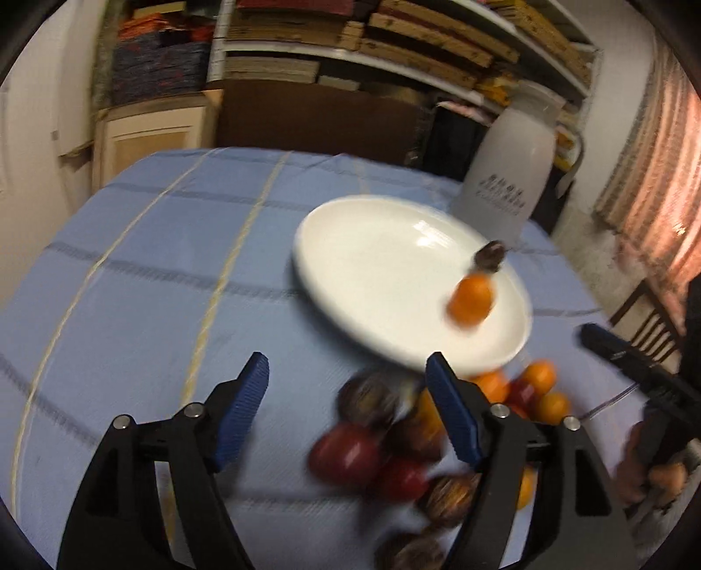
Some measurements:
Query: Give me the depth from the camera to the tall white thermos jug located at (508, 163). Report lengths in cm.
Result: about 33.4cm
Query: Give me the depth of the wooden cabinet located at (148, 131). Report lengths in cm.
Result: about 75.7cm
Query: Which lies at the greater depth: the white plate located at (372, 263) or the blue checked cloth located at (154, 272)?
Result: the white plate
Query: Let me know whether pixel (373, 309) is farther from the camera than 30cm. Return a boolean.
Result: false
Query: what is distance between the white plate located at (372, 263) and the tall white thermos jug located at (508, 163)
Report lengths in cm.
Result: about 28.6cm
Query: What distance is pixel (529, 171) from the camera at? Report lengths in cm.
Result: about 32.5cm
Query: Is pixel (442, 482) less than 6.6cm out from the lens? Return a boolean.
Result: false
